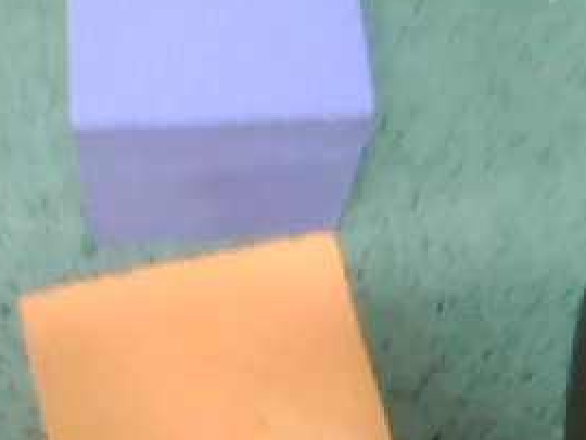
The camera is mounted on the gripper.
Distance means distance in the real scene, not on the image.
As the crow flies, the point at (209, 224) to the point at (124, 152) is 4.2cm.
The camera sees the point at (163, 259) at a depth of 25.6cm.
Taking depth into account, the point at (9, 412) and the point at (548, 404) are 12.1cm apart.
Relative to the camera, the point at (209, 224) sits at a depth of 24.9cm.
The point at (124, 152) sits 21.3cm from the camera.
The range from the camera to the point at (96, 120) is 20.3cm.
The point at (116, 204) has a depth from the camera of 23.4cm.
